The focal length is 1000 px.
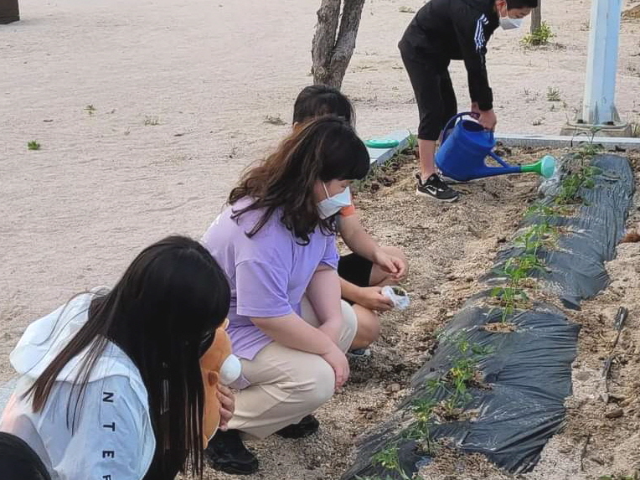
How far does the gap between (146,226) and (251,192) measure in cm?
266

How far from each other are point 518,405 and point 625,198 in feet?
8.64

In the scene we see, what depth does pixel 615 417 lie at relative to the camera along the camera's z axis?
9.83ft

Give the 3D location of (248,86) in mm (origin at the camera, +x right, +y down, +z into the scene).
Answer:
(-710, -1520, 9915)

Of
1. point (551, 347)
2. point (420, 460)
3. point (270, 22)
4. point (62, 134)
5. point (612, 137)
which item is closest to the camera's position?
point (420, 460)

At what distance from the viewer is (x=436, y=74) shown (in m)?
5.59

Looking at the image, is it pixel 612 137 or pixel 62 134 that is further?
pixel 62 134

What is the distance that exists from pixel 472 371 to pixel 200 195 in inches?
127

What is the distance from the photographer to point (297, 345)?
2848mm

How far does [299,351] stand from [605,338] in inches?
51.4

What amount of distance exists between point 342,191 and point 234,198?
0.31m

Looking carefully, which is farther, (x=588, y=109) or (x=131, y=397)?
(x=588, y=109)

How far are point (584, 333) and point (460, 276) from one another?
905mm

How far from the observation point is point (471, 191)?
5.72 metres

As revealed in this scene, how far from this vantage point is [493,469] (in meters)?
2.69

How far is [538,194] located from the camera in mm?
5527

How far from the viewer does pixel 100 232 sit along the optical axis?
5373mm

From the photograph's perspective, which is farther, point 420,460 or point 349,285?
point 349,285

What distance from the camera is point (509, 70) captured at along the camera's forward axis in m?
10.6

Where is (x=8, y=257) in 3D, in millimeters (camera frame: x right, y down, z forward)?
(-1559, 88, 5016)

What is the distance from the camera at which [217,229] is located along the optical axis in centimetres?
288

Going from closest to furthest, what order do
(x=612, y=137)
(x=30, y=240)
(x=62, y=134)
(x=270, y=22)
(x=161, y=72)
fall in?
(x=30, y=240), (x=612, y=137), (x=62, y=134), (x=161, y=72), (x=270, y=22)

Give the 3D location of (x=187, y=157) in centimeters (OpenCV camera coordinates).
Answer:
(-94, -59, 708)
